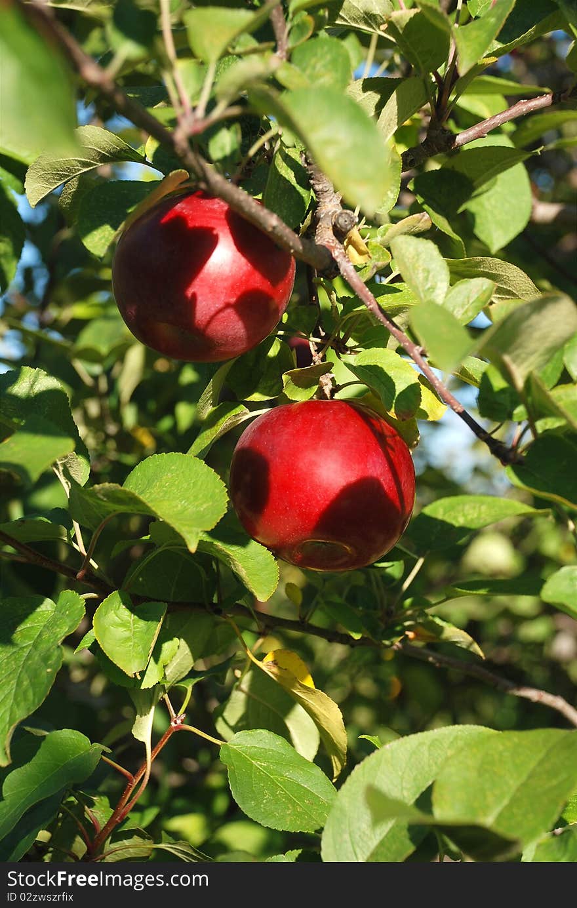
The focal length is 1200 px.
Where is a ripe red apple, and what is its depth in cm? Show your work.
Location: (322, 484)
Edge pixels: (233, 455), (410, 511)
Apparent size = √((410 - 233)² + (511 - 455)²) = 186 px
Physical size ≈ 7.6 cm
Distance = focal length × physical size / apparent size = 1200 × 7.6 / 186 = 49.0 cm
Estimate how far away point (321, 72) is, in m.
0.389
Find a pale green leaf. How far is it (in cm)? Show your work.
Location: (276, 783)
Edge pixels: (227, 743), (324, 822)
Apparent size = √((324 - 227)² + (822 - 743)²) = 125 px
Physical size ≈ 5.2 cm
Distance = focal length × physical size / apparent size = 1200 × 5.2 / 125 = 49.9 cm
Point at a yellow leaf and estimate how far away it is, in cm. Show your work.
Location: (315, 710)
Edge pixels: (272, 653), (345, 761)
Apparent size = √((345 - 272)² + (761 - 653)²) = 130 px
Physical size ≈ 5.8 cm
Distance = focal length × physical size / apparent size = 1200 × 5.8 / 130 = 53.5 cm
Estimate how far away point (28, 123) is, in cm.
31.1
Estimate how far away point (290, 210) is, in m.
0.473
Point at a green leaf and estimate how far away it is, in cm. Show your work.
Location: (395, 783)
Edge pixels: (329, 862), (456, 726)
Apparent size = √((456 - 329)² + (862 - 726)²) = 186 px
Physical size ≈ 6.7 cm
Distance = focal length × physical size / apparent size = 1200 × 6.7 / 186 = 43.2 cm
